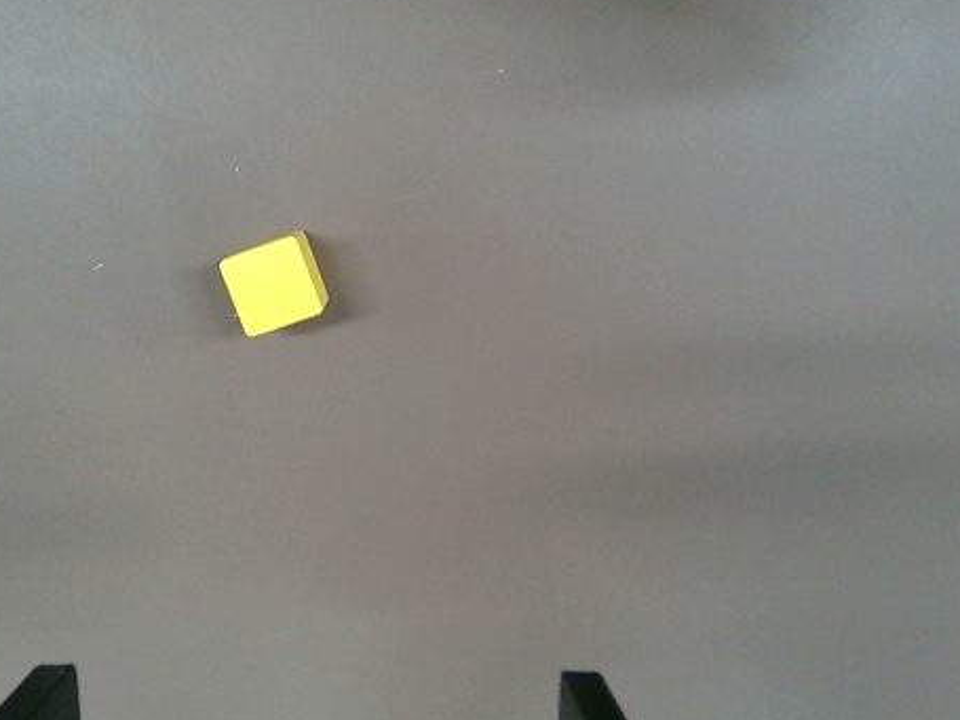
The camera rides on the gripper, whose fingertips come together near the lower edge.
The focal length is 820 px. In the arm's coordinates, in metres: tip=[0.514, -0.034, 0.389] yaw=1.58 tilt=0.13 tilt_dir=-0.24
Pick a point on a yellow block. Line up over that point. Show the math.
Yellow block: pixel (273, 283)
Spot straight below the gripper: (376, 342)
Offset right in the image ≈ -0.060 m
Offset up in the image ≈ 0.045 m
Image right, in the arm's axes = (cos(yaw), sin(yaw)) = (cos(1.58), sin(1.58)) = (-0.009, 1.000)
Image up, in the arm's axes = (-sin(yaw), cos(yaw)) = (-1.000, -0.009)
Move = offset right × image right + offset up × image up = -0.060 × (-0.009, 1.000) + 0.045 × (-1.000, -0.009) = (-0.044, -0.060) m
Target = tip + move = (0.514, -0.034) + (-0.044, -0.060) = (0.470, -0.094) m
Length of the move = √((-0.044)² + (-0.060)²) = 0.074 m
Lined up to begin with (within 0.02 m)? 0.074 ≥ 0.02, so no
